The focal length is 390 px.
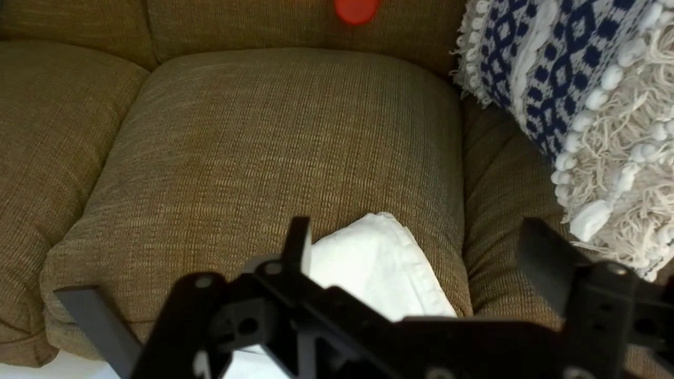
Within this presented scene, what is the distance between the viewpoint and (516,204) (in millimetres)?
507

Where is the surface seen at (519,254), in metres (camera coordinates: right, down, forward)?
(0.074, 0.026, 0.160)

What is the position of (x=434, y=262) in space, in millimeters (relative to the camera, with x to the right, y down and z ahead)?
(112, 85, 459)

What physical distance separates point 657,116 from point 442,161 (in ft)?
0.900

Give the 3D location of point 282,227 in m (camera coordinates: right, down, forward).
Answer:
(-0.066, 0.042, 0.444)

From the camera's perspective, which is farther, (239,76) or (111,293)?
(239,76)

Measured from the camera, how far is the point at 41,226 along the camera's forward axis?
502mm

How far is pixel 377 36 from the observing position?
61.8 cm

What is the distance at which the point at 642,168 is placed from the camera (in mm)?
288

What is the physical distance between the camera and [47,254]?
46.3cm

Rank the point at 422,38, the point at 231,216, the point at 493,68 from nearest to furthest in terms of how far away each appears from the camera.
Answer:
1. the point at 231,216
2. the point at 493,68
3. the point at 422,38

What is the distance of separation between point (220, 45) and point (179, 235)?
0.359 meters

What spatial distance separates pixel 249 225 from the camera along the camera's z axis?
44.6 centimetres

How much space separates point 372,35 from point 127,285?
0.495 metres

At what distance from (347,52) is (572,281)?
21.85 inches

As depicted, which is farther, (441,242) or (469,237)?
(469,237)

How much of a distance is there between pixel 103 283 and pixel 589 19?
0.564 metres

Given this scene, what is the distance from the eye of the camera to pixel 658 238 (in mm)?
300

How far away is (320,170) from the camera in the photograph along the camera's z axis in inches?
18.68

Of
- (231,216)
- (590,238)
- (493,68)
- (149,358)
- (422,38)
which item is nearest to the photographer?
(149,358)

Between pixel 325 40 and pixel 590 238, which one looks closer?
pixel 590 238

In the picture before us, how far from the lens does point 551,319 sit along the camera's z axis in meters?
0.441

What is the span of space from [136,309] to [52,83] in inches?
14.86
